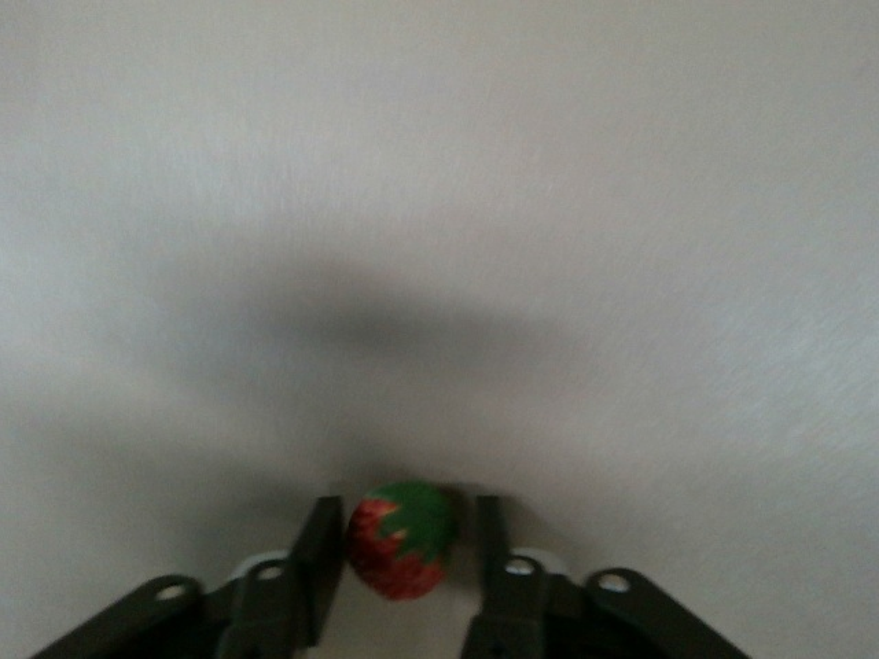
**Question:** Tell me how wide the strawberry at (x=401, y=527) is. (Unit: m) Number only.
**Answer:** 0.028

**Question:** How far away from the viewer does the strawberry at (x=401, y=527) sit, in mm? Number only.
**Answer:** 137

